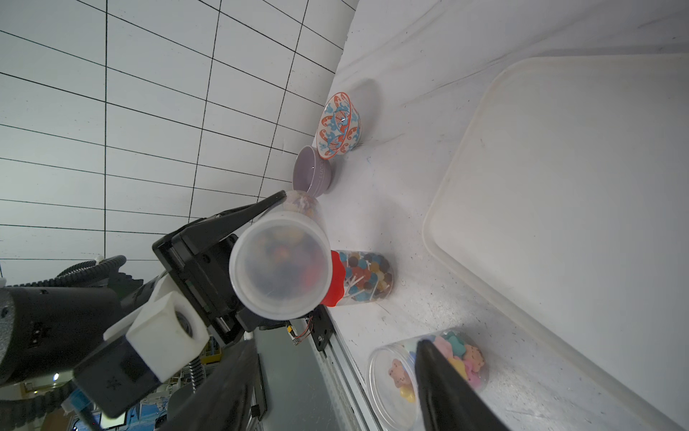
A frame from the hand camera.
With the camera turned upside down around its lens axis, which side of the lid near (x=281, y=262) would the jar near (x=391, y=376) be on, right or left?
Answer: left
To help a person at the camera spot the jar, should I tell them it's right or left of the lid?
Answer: right
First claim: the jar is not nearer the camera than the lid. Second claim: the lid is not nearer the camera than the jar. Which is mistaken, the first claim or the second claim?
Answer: the second claim
